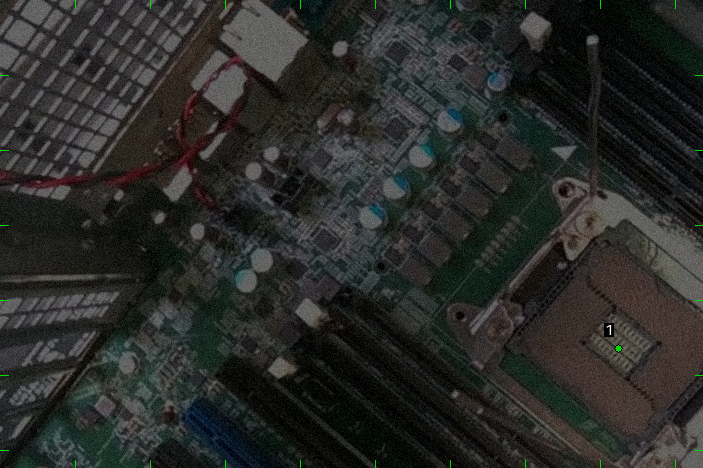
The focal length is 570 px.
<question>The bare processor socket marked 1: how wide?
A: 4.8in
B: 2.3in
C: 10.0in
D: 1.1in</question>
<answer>B</answer>
